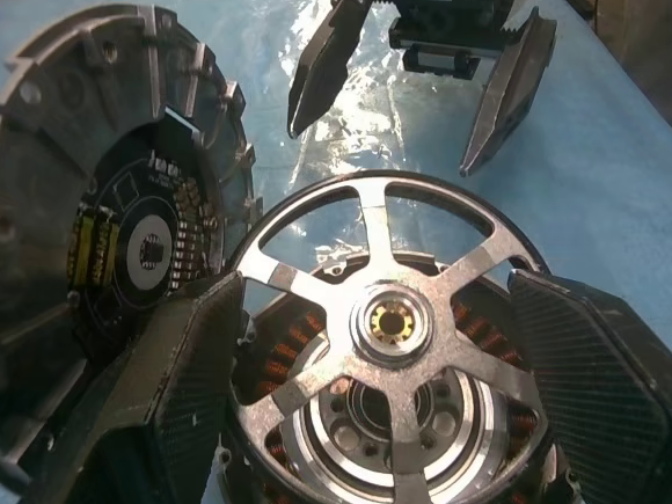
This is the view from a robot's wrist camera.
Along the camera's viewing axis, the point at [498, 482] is 10.2 cm out.
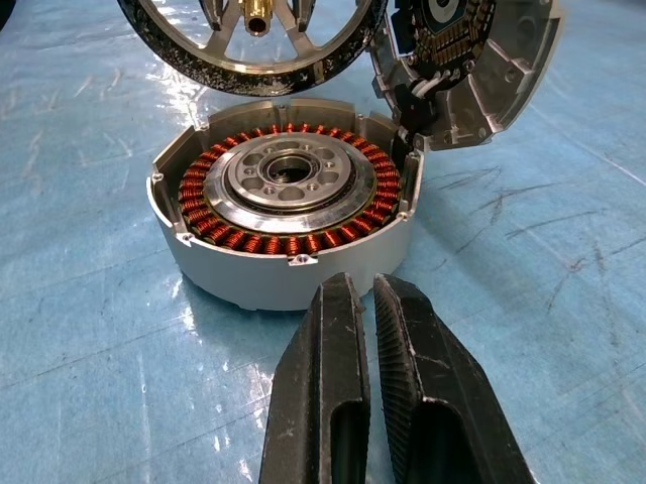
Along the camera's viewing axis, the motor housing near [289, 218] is 12.5 cm out.
